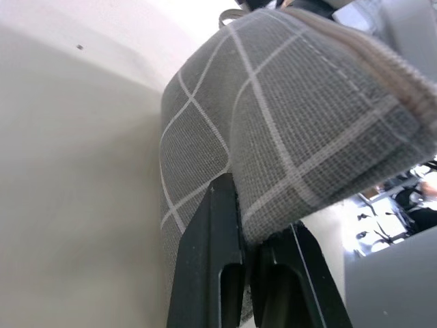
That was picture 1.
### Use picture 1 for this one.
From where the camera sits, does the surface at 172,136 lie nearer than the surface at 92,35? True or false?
true

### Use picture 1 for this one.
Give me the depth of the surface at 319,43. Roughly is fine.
Approximately 3 inches.

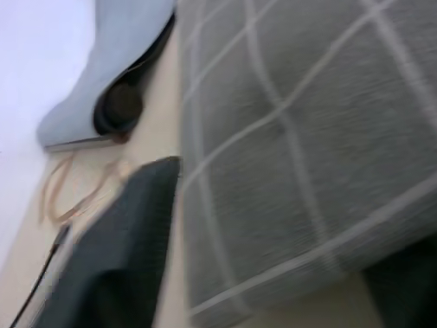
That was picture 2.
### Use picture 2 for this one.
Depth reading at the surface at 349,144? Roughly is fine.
Close to 3 inches.

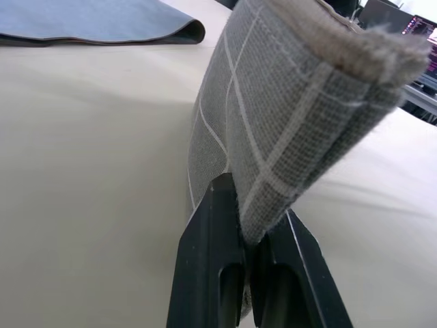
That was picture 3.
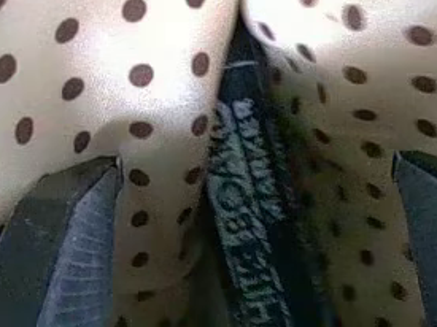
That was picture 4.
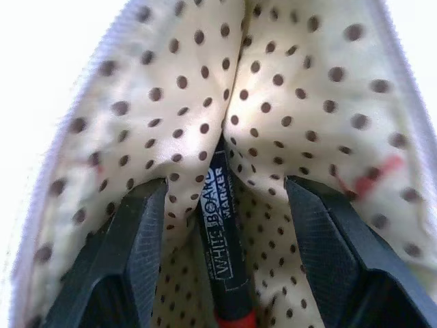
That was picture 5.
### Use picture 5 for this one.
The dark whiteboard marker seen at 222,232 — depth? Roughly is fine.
It's 5 inches away.

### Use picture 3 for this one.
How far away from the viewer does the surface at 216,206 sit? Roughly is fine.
3 inches, roughly.

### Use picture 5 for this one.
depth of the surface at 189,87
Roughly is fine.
It's 3 inches away.

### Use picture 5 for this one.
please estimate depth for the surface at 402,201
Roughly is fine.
Around 3 inches.

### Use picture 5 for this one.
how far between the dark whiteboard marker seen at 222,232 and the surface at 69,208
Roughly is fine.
My estimate is 3 inches.

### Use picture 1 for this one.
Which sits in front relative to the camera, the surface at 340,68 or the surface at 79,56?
That's the surface at 340,68.

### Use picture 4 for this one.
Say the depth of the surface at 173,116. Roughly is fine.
Looks like 4 inches.

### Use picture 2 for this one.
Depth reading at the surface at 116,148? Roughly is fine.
The surface at 116,148 sits about 11 inches away.

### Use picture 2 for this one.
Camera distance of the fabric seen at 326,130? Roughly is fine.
3 inches, roughly.

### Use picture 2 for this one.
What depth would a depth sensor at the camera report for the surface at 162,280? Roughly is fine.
That's 3 inches.

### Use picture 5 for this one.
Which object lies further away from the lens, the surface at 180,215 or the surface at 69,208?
The surface at 180,215 is farther.

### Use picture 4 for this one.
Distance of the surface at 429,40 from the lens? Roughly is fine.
The camera is 3 inches from the surface at 429,40.

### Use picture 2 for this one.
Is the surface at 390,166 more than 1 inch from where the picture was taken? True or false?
true

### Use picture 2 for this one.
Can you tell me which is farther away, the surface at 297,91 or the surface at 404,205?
Looks like the surface at 297,91.

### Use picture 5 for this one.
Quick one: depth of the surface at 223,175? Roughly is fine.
It's about 5 inches away.

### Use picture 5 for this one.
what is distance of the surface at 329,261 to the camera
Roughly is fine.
The camera is 3 inches from the surface at 329,261.

